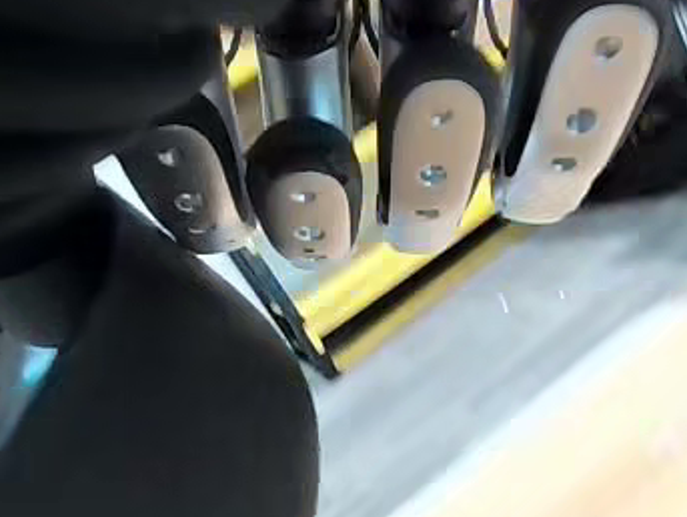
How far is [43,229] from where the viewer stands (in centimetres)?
6.9

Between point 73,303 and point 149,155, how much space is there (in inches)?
0.90

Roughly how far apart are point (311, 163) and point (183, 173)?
0.019 m

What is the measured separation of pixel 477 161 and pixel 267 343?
4.4 cm

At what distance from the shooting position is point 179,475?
3.20 inches

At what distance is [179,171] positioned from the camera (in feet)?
0.288

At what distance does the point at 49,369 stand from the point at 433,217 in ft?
0.208

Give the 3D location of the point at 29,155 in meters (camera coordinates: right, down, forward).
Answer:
(-0.029, -0.010, 0.059)

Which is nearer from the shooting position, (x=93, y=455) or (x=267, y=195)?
(x=93, y=455)

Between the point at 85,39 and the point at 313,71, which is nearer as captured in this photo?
the point at 85,39

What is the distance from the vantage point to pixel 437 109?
8.5 centimetres

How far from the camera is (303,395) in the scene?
10.4 centimetres

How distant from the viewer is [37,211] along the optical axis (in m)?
0.066

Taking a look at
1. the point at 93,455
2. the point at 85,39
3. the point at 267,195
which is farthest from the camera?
the point at 267,195

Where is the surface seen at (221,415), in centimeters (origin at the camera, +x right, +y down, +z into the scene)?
(-1.7, 2.3, 8.6)

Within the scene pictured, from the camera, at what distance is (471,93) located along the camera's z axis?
8.3cm

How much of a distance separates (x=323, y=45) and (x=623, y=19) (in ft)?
0.149

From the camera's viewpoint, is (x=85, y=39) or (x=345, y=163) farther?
(x=345, y=163)

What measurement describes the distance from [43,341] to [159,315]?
1.4 centimetres

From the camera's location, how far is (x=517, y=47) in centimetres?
8.5

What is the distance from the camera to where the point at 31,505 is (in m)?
0.071

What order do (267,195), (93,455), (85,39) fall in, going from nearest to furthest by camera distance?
(85,39) → (93,455) → (267,195)

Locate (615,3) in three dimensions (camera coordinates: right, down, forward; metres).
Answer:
(0.031, -0.029, 0.069)
